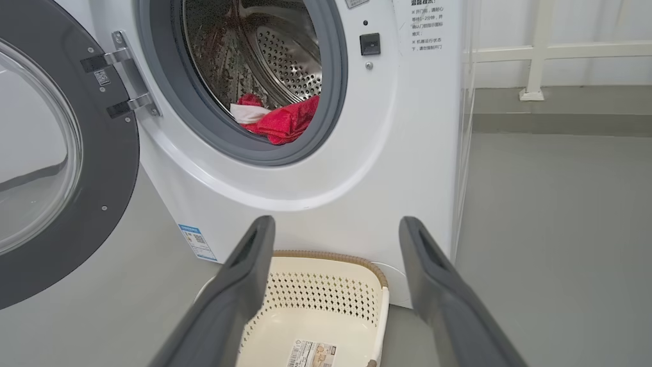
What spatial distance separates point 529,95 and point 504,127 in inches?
6.58

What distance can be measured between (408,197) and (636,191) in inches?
28.62

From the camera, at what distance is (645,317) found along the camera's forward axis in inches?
19.53

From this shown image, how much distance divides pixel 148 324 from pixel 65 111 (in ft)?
1.574

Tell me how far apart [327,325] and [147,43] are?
22.60 inches

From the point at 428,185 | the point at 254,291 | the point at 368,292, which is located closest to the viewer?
the point at 254,291

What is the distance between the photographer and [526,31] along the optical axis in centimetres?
109.5

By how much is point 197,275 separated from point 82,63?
1.714 feet

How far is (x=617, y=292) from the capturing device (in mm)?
545

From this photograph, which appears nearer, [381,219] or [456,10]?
[456,10]

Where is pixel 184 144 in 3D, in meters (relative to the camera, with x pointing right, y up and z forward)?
(-0.264, 0.071, 0.590)

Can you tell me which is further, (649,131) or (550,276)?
(649,131)

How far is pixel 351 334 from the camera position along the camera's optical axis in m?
0.570

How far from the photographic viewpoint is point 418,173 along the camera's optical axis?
0.406 metres

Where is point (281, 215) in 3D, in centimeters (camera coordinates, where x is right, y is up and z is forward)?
(-7.9, -5.7, 55.6)

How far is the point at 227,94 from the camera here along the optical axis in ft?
2.091

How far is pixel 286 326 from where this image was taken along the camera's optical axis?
2.008 ft

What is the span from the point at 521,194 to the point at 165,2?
2.903ft

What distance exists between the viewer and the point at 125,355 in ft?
2.047

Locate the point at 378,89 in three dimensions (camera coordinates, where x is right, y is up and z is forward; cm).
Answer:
(6.3, 11.2, 38.6)

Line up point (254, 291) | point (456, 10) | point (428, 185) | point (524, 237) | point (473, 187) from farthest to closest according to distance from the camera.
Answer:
point (473, 187), point (524, 237), point (428, 185), point (456, 10), point (254, 291)

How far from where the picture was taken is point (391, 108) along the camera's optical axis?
38.5cm
